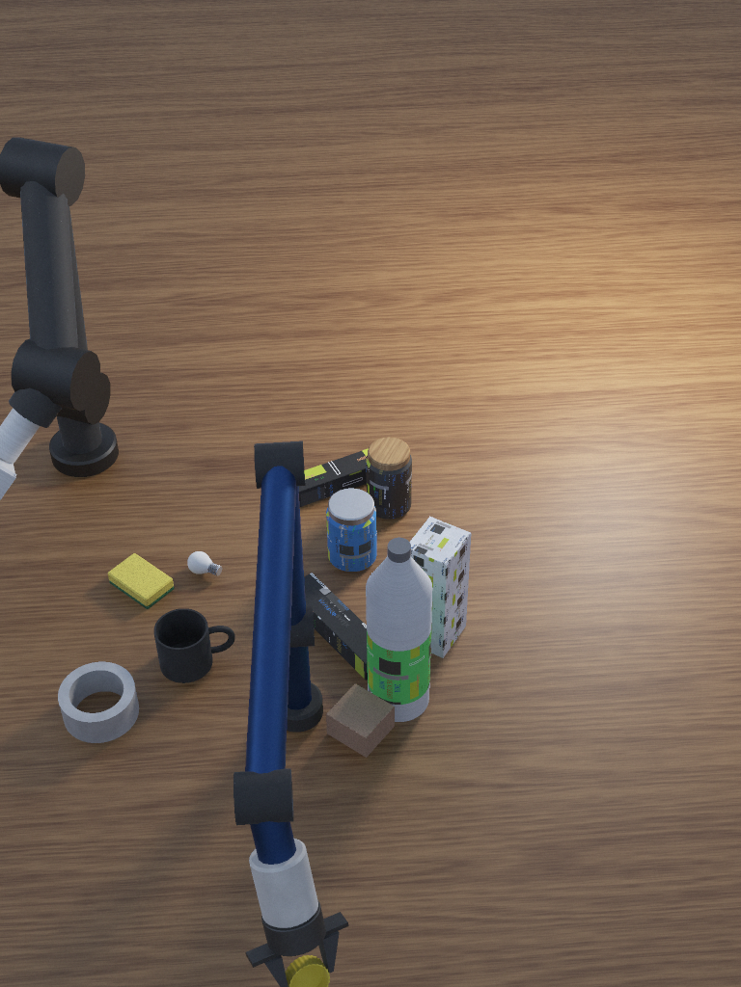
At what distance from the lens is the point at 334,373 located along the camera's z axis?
2.513m

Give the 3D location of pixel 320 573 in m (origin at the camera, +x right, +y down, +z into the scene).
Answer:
(-0.078, 0.124, 2.151)

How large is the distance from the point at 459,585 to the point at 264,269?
1036mm

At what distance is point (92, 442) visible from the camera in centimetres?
230.3

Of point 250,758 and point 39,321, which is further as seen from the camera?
point 39,321

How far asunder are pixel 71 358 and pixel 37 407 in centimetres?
8.7

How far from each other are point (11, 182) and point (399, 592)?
83.2 cm

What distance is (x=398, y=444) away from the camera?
218.4 cm

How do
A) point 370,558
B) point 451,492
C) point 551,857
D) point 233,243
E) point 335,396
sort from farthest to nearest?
point 233,243, point 335,396, point 451,492, point 370,558, point 551,857

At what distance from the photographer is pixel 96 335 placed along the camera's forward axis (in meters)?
2.603

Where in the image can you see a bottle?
(399, 631)

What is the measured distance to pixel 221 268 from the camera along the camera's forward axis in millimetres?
2761

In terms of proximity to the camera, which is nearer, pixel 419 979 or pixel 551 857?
pixel 419 979

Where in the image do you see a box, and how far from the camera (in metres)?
[338,624], 2.023 metres

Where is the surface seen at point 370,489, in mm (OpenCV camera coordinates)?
(1, -7, 2202)

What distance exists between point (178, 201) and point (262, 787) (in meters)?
1.812

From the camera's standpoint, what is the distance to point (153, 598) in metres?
2.097

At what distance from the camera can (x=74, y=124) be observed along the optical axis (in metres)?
3.192

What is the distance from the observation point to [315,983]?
1.535 m
